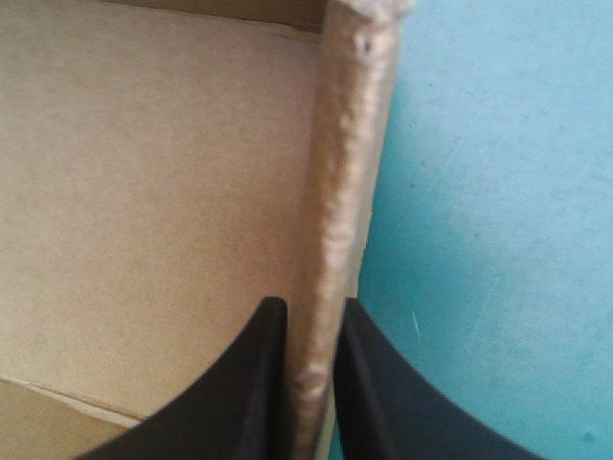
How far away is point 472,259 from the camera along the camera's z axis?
186 millimetres

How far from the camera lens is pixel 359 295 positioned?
0.641ft

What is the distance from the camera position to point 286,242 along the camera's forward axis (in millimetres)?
197

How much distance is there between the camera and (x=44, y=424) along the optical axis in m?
0.22

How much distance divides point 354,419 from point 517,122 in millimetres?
135

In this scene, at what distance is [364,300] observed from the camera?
0.20 m

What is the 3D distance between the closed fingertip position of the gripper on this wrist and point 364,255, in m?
0.08

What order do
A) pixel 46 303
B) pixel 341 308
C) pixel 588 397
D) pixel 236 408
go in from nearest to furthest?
pixel 236 408 < pixel 341 308 < pixel 588 397 < pixel 46 303

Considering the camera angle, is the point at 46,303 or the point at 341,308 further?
the point at 46,303

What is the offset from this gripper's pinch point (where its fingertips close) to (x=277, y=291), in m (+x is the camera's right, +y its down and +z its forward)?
(-0.013, 0.003, 0.076)

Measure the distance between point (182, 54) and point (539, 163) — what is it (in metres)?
0.15

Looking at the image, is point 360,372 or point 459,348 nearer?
point 360,372

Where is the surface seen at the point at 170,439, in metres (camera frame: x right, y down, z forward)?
(-0.018, 0.030, 0.063)

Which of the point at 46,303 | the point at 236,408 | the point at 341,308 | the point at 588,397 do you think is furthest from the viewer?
the point at 46,303

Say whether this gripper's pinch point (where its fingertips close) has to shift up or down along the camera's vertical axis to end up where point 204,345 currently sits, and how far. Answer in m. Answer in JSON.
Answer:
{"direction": "down", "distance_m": 0.029}

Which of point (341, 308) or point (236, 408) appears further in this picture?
point (341, 308)

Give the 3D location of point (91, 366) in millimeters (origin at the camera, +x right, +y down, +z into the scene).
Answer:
(-100, 75, 224)

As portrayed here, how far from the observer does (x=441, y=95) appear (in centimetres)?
18.3

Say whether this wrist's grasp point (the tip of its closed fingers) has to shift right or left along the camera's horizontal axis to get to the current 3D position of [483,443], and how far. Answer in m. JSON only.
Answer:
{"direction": "right", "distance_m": 0.022}

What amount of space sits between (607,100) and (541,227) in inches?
2.00

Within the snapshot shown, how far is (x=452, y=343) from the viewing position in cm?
19.0

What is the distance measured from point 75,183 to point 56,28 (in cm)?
6.8

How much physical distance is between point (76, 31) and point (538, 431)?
25.2 cm

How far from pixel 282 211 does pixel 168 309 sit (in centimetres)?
6.9

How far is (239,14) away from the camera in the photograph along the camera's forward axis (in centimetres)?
19.0

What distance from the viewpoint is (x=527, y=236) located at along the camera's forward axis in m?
0.18

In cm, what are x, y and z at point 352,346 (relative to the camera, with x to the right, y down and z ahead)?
(0.9, 2.8, 9.4)
